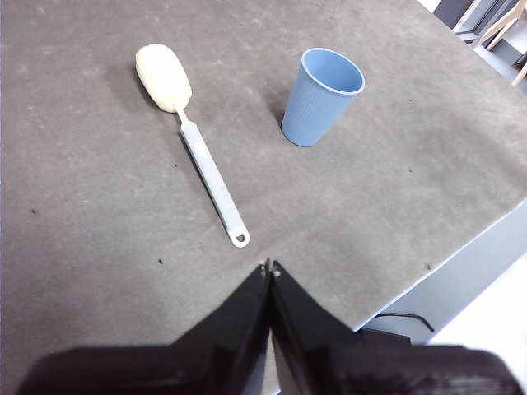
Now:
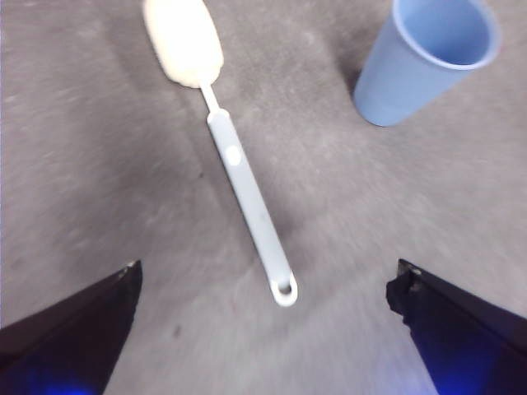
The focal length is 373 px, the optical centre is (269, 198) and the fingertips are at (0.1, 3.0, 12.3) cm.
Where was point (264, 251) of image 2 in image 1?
[224, 212]
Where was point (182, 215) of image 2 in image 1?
[162, 188]
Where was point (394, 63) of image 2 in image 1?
[305, 94]
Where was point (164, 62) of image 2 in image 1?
[150, 89]
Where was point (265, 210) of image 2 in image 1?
[224, 185]
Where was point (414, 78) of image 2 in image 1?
[319, 104]
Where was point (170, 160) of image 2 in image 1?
[152, 154]
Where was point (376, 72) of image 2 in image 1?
[294, 104]
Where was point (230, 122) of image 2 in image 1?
[197, 129]
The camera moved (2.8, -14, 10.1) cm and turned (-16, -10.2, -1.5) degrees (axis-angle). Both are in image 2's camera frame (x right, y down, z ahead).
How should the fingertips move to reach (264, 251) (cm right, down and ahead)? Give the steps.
Match in image 1: (224, 212)
Lens distortion: small
Corrected for the turn = (224, 212) rotated by (16, 10.2, 1.5) degrees = (292, 106)
Disparity in y = 106 − 251 = -145 px
Pixels from centre = 106 − 198 = -92 px
Depth = (focal length × move down − pixels from centre × move ahead) / disparity = (373 × (-14) − (-92) × 10.1) / (-145) = (-5222 − (-929.2)) / (-145) = -4292.8 / (-145) = 29.6 cm
Right of the camera = (x − centre x) × depth / focal length = (264 − 269) × 29.6 / 373 = -0.4 cm
Down from the camera = (y − centre y) × depth / focal length = (251 − 198) × 29.6 / 373 = 4.2 cm
Offset = (right, down, depth) − fingertips = (-0.4, 4.2, 29.6) − (0.1, 3.0, 12.3) = (-0.5, 1.2, 17.3) cm
Between the fingers? no
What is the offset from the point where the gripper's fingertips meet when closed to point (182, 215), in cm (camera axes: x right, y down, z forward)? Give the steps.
Match in image 1: (162, 188)
Lens distortion: small
Corrected for the turn = (162, 188) rotated by (16, 10.2, 1.5) degrees = (230, 80)
Disparity in y = 80 − 215 = -135 px
Pixels from centre = 80 − 198 = -118 px
Depth = (focal length × move down − pixels from centre × move ahead) / disparity = (373 × (-14) − (-118) × 10.1) / (-135) = (-5222 − (-1191.8)) / (-135) = -4030.2 / (-135) = 29.9 cm
Right of the camera = (x − centre x) × depth / focal length = (182 − 269) × 29.9 / 373 = -7.0 cm
Down from the camera = (y − centre y) × depth / focal length = (215 − 198) × 29.9 / 373 = 1.4 cm
Offset = (right, down, depth) − fingertips = (-7.0, 1.4, 29.9) − (0.1, 3.0, 12.3) = (-7.1, -1.6, 17.6) cm
Between the fingers? no
